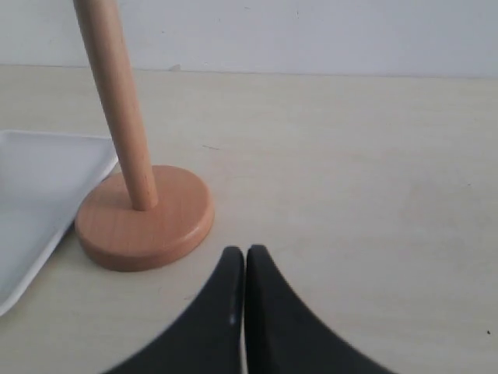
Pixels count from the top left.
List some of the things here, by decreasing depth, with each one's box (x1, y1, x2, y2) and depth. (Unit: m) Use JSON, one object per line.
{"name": "white tray", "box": [0, 130, 117, 316], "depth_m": 0.433}
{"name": "brown wooden stand", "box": [74, 0, 214, 271], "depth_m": 0.349}

